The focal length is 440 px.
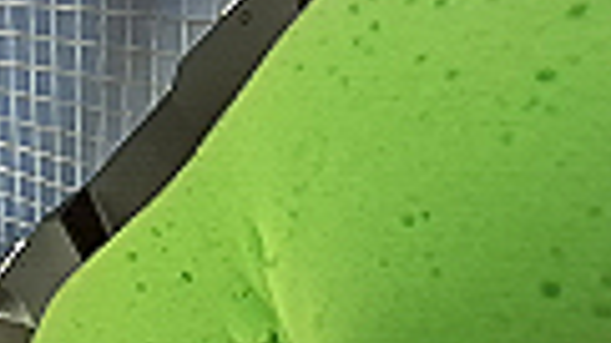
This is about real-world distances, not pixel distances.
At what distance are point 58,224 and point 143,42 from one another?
1.091ft

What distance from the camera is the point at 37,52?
73.4cm

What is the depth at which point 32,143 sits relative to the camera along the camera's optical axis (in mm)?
790

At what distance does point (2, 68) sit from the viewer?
77.2 cm

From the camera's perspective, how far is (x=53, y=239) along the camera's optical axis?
435 mm

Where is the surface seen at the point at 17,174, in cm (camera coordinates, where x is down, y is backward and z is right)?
(0.5, -82.3, -56.9)

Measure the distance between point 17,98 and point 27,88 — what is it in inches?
1.45

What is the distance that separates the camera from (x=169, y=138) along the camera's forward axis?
1.331 ft

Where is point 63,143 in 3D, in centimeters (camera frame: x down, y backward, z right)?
(-5.1, -76.3, -43.9)

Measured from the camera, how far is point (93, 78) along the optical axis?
0.702m

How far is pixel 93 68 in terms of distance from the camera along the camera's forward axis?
697 mm

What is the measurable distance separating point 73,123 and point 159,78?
212 millimetres

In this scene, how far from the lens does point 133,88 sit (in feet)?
2.222

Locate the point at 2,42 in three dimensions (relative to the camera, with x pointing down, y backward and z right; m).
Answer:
(-0.235, -0.758, -0.550)

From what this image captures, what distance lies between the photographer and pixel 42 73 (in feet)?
2.427

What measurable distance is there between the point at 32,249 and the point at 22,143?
460mm
